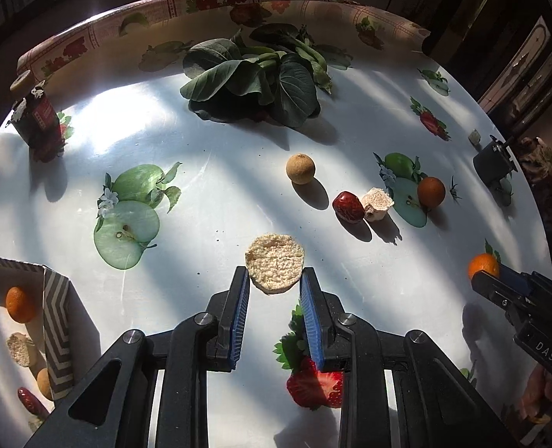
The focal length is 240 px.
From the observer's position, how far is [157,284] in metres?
0.150

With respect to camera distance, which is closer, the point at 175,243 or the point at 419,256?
the point at 175,243

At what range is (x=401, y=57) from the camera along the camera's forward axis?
38.1cm

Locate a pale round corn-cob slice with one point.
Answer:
[275,262]

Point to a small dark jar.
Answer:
[38,120]

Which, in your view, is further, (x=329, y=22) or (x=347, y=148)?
(x=329, y=22)

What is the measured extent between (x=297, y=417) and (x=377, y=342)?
0.121 m

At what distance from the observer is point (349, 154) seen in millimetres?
224

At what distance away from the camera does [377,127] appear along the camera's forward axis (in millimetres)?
254

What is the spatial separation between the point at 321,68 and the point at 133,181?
248 millimetres

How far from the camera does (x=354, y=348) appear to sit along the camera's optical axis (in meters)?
0.064

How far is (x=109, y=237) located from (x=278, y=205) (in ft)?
0.460

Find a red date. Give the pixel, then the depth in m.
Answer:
(347, 207), 0.180 m

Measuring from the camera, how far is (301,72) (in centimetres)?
20.8

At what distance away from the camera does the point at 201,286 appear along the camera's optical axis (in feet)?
0.511

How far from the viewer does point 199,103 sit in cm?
21.6

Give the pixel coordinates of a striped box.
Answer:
(58, 322)

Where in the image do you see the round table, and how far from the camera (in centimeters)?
(218, 182), 18.8 centimeters

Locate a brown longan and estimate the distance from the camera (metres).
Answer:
[300, 168], 0.181 metres

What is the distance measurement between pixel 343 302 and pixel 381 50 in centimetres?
50.3

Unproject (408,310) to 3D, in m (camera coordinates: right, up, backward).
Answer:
(0.115, -0.075, -0.174)

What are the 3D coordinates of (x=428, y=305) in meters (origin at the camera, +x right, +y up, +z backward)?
(0.141, -0.076, -0.178)

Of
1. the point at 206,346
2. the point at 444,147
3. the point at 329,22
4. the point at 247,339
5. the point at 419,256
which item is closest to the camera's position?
the point at 206,346
